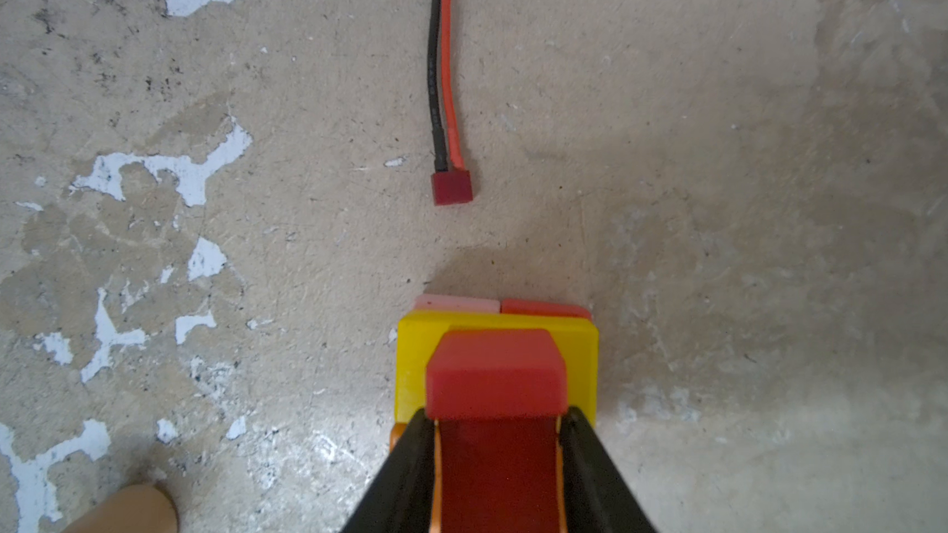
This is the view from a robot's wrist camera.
| left or right from the jaws to the red plug at [453, 191] | Left |
| TCP approach offset of the red plug at [453, 191] | 60mm |
| fingertip aim correction toward the yellow block at [424, 325] | 19mm left and 13mm up |
| gripper advance to level with the yellow block at [424, 325] | 22mm |
